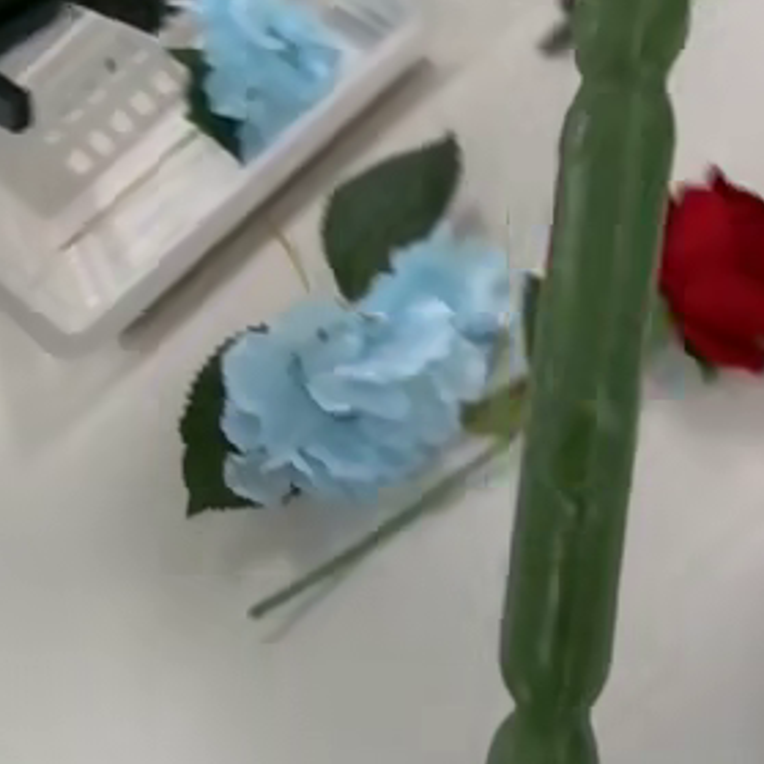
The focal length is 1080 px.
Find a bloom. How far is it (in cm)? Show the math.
Position in the image: (329, 401)
Opposite edges: (228, 455), (511, 310)
Apparent size = sqrt((511 - 228)**2 + (455 - 310)**2) = 318 px
Physical size ~ 16.5 cm
Depth = focal length * physical size / apparent size = 1080 * 16.5 / 318 = 56.0 cm
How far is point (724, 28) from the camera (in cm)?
62.3
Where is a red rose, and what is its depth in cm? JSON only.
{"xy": [727, 272], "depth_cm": 42.8}
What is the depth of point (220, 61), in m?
0.745
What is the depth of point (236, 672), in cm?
52.4
